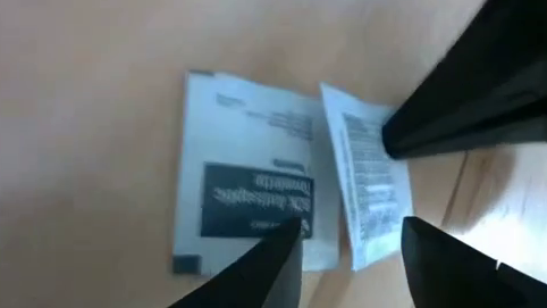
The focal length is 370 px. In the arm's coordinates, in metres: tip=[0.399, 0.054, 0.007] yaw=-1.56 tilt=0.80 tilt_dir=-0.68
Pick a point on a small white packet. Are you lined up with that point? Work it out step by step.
Small white packet: pixel (371, 175)
Where the gripper would land if lowered straight down: (345, 240)
Offset right in the image ≈ 0.012 m
Offset up in the image ≈ 0.023 m
Image right, in the arm's axes = (cos(yaw), sin(yaw)) = (cos(-1.56), sin(-1.56)) = (0.011, -1.000)
Image up, in the arm's axes = (-sin(yaw), cos(yaw)) = (1.000, 0.011)
Move = offset right * image right + offset up * image up = 0.012 * (0.011, -1.000) + 0.023 * (1.000, 0.011) = (0.023, -0.012) m
Goal = tip + move = (0.399, 0.054) + (0.023, -0.012) = (0.422, 0.042) m
Distance to move = sqrt(0.023^2 + (-0.012)^2) = 0.026 m
Lined up (within 0.02 m)? 0.026 >= 0.02, so no
